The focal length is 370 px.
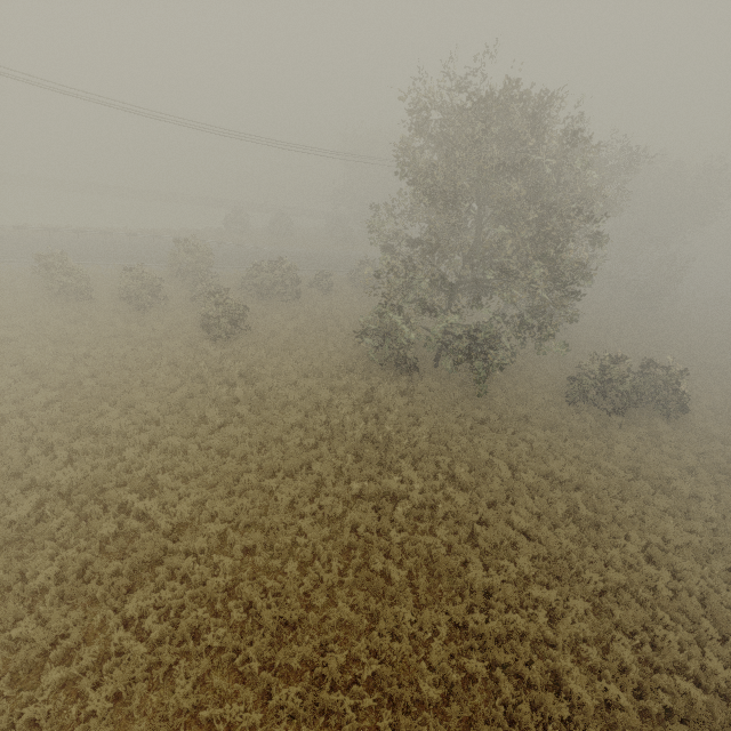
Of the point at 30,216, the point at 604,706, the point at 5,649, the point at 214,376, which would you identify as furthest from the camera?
the point at 30,216

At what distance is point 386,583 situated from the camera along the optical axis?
10.9 m

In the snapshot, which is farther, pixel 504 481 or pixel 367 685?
pixel 504 481

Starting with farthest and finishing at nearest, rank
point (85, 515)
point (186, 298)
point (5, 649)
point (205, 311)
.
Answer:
point (186, 298), point (205, 311), point (85, 515), point (5, 649)

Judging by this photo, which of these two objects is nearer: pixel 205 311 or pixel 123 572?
pixel 123 572

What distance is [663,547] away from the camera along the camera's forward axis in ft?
44.0

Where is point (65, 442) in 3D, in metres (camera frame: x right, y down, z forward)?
(-10.64, 2.74, 12.97)

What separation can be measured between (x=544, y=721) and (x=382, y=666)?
380 centimetres

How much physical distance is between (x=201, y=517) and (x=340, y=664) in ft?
19.0

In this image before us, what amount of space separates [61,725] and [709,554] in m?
19.8

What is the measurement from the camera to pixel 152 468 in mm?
12727

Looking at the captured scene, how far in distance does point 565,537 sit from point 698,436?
47.5 ft

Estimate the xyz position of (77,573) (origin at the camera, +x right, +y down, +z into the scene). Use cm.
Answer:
(-761, 550, 965)

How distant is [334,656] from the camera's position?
29.7 ft

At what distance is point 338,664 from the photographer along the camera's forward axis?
8.66m

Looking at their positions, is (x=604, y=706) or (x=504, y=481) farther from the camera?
(x=504, y=481)

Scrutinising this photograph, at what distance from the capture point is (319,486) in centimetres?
1362

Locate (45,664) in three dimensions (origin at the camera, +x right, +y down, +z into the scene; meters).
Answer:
(-6.94, 6.47, 7.92)

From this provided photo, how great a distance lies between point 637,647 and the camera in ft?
34.4

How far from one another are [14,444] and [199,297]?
45.9 feet

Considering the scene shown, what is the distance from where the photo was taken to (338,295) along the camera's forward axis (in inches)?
1265
